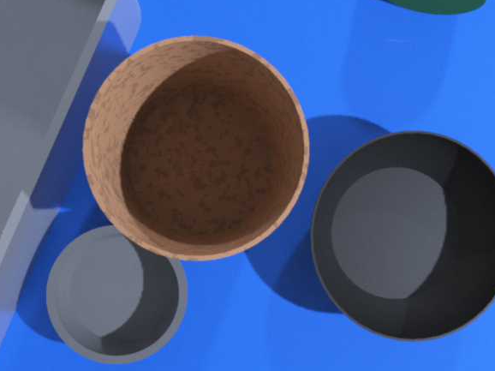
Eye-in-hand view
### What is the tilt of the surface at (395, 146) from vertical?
about 29 deg

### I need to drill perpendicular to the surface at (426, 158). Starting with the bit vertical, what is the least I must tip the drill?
about 54 deg

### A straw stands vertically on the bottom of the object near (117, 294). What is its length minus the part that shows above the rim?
about 19 millimeters

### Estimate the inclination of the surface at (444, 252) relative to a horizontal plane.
about 0 deg

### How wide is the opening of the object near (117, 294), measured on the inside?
about 58 millimeters

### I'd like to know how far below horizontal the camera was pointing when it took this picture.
about 86 deg

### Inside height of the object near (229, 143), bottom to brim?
about 92 millimeters

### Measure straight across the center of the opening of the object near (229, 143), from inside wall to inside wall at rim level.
about 77 millimeters

